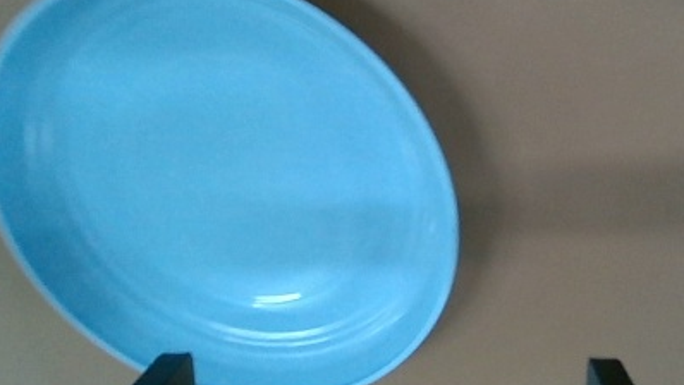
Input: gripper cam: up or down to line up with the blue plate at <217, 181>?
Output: Up
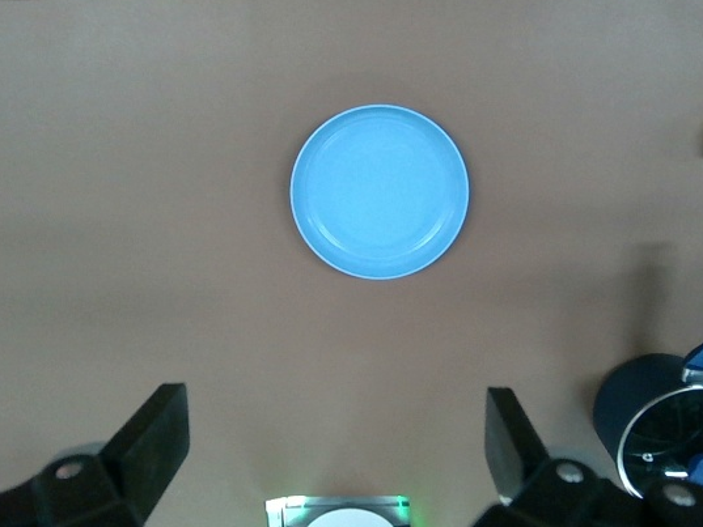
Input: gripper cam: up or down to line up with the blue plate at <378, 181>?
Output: Up
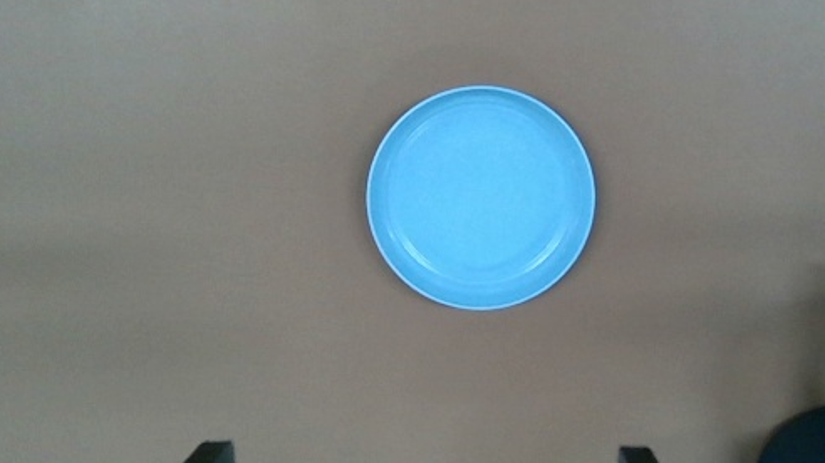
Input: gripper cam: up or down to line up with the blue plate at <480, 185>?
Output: Up
